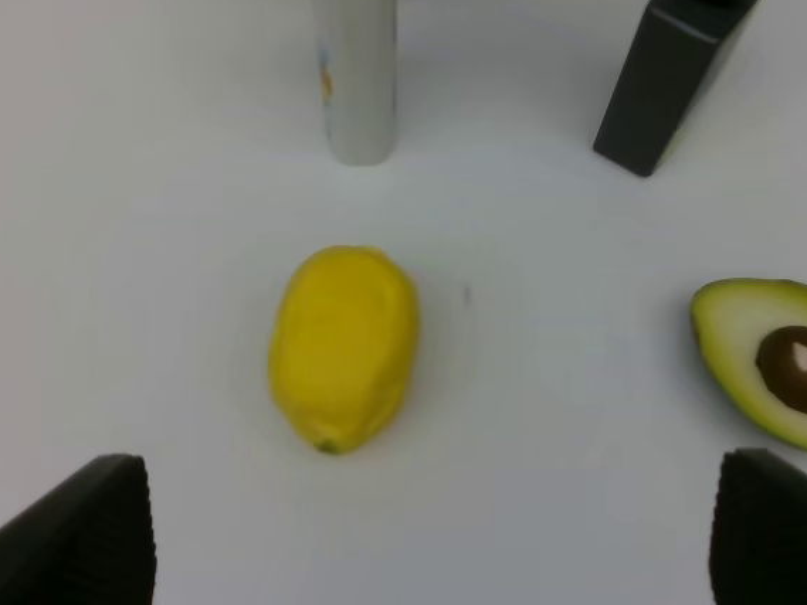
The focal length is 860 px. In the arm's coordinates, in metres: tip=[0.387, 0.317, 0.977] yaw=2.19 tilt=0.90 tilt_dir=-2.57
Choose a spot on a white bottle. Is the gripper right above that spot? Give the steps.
White bottle: pixel (351, 40)
Spot straight below the gripper: below the picture
Gap right in the picture ≈ -0.018 m
Gap up in the picture ≈ 0.208 m
Picture right, in the arm's axes = (cos(yaw), sin(yaw)) = (cos(2.19), sin(2.19)) = (-0.580, 0.814)
Picture up, in the arm's axes = (-sin(yaw), cos(yaw)) = (-0.814, -0.580)
Move = gap right × picture right + gap up × picture up = -0.018 × (-0.580, 0.814) + 0.208 × (-0.814, -0.580) = (-0.159, -0.135) m
Goal = tip + move = (0.387, 0.317) + (-0.159, -0.135) = (0.228, 0.182) m
Length of the move = √((-0.159)² + (-0.135)²) = 0.209 m
Lined up (within 0.02 m)? 0.209 ≥ 0.02, so no
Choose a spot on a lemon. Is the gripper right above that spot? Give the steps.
Lemon: pixel (343, 345)
Spot straight below the gripper: below the picture
Gap right in the picture ≈ -0.018 m
Gap up in the picture ≈ 0.096 m
Picture right, in the arm's axes = (cos(yaw), sin(yaw)) = (cos(2.19), sin(2.19)) = (-0.580, 0.814)
Picture up, in the arm's axes = (-sin(yaw), cos(yaw)) = (-0.814, -0.580)
Move = gap right × picture right + gap up × picture up = -0.018 × (-0.580, 0.814) + 0.096 × (-0.814, -0.580) = (-0.068, -0.070) m
Goal = tip + move = (0.387, 0.317) + (-0.068, -0.070) = (0.319, 0.247) m
Length of the move = √((-0.068)² + (-0.070)²) = 0.098 m
Lined up (within 0.02 m)? 0.098 ≥ 0.02, so no
